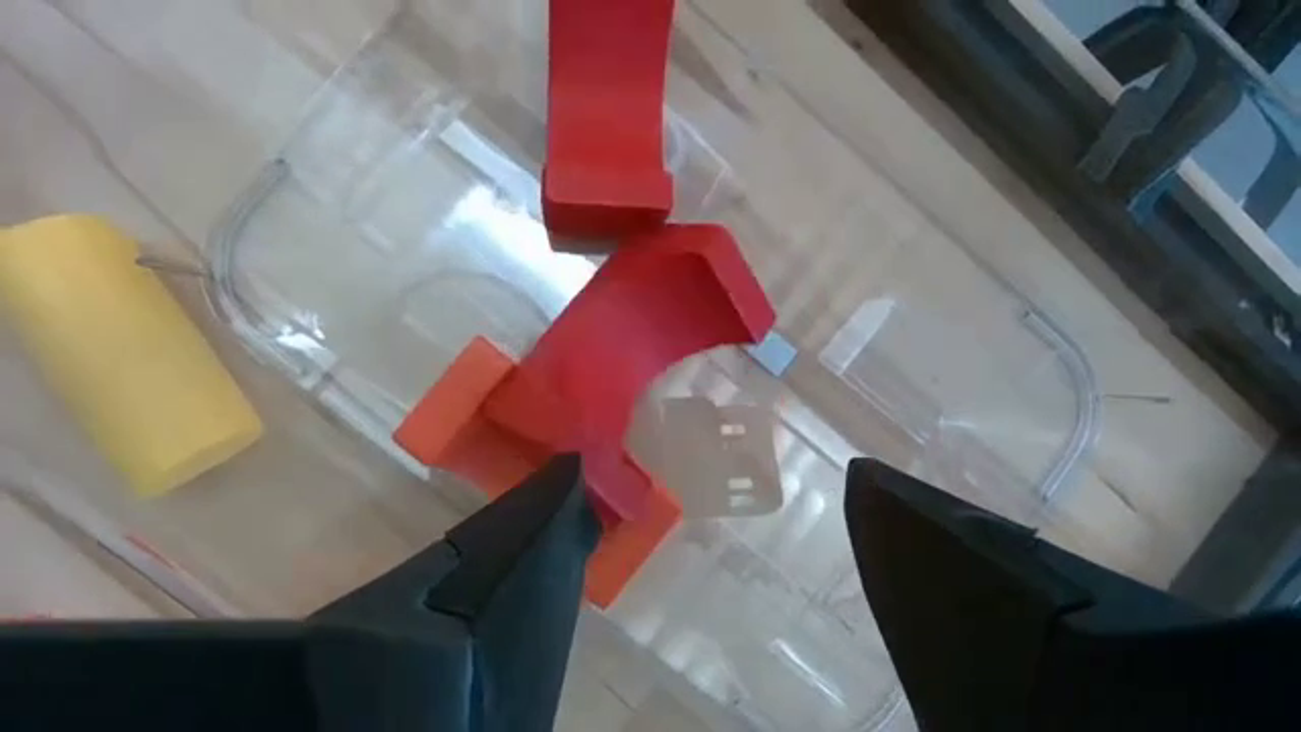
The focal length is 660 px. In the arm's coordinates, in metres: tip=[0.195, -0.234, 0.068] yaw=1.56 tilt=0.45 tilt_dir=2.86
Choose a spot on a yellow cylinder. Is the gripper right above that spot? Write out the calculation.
Yellow cylinder: pixel (110, 336)
Spot straight below the gripper: (667, 455)
Error right in the image ~ -0.125 m
Error up in the image ~ 0.028 m
Image right, in the arm's axes = (cos(yaw), sin(yaw)) = (cos(1.56), sin(1.56)) = (0.011, 1.000)
Image up, in the arm's axes = (-sin(yaw), cos(yaw)) = (-1.000, 0.011)
Move = error right * image right + error up * image up = -0.125 * (0.011, 1.000) + 0.028 * (-1.000, 0.011) = (-0.029, -0.125) m
Goal = tip + move = (0.195, -0.234) + (-0.029, -0.125) = (0.166, -0.359) m
Distance to move = sqrt((-0.029)**2 + (-0.125)**2) = 0.128 m
Lined up (within 0.02 m)? 0.128 >= 0.02, so no
